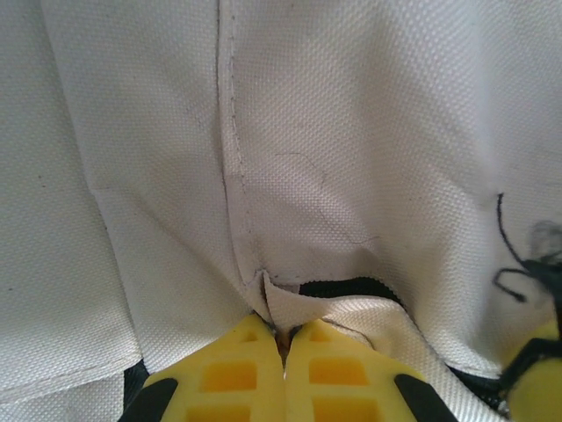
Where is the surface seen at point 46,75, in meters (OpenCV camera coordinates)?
(-0.054, -0.031, 0.078)

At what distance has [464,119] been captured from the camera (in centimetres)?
7.0

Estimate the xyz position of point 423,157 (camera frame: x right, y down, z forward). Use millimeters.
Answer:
(30, -11, 74)

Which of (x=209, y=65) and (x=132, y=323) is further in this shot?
(x=132, y=323)

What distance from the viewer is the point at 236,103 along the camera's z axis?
0.262 feet

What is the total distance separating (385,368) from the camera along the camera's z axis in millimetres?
65

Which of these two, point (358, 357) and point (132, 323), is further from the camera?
point (132, 323)

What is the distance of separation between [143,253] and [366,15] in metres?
0.078

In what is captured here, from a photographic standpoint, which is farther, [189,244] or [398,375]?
[189,244]

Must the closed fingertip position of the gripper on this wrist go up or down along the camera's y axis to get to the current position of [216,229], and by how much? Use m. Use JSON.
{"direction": "up", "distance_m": 0.029}

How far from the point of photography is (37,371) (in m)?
0.090

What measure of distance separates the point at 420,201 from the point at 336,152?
22mm

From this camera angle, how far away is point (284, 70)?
2.97 inches

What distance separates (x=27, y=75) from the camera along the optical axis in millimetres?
77

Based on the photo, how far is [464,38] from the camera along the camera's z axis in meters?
0.067

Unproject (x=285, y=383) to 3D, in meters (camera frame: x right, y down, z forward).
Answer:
(0.001, 0.032, 0.062)

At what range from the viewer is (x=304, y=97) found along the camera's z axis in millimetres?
77

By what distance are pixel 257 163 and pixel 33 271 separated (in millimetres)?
64

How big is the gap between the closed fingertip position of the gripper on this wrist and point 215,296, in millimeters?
23

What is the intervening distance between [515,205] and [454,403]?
4.8 cm

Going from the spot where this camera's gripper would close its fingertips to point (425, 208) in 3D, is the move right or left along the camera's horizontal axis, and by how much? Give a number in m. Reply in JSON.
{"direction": "right", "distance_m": 0.031}

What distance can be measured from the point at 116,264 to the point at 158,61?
5.5cm

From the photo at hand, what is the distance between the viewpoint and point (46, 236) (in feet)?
0.284

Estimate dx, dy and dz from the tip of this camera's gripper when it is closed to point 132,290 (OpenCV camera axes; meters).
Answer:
(-0.043, -0.012, 0.002)
